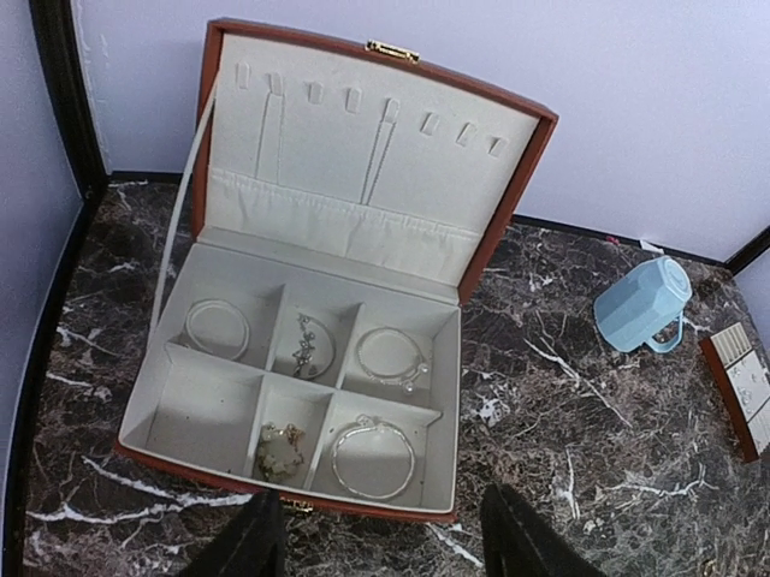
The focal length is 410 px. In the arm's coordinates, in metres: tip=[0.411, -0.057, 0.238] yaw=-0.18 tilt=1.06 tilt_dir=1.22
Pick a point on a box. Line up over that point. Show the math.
Box: pixel (362, 174)
Going straight down, the gripper lands at: (300, 530)
Error right in the picture: about 0.013 m
Error up in the picture: about 0.225 m
Picture right, in the arm's axes = (cos(yaw), sin(yaw)) = (cos(-0.18), sin(-0.18)) = (0.984, -0.179)
Picture up, in the arm's axes = (-sin(yaw), cos(yaw)) = (0.179, 0.984)
Move = error right * picture right + error up * picture up = 0.013 * (0.984, -0.179) + 0.225 * (0.179, 0.984) = (0.053, 0.219) m
Goal = tip + move = (0.411, -0.057) + (0.053, 0.219) = (0.464, 0.162) m
Distance to move = sqrt(0.053^2 + 0.219^2) = 0.225 m
Already lined up (within 0.02 m)? 0.225 >= 0.02, so no
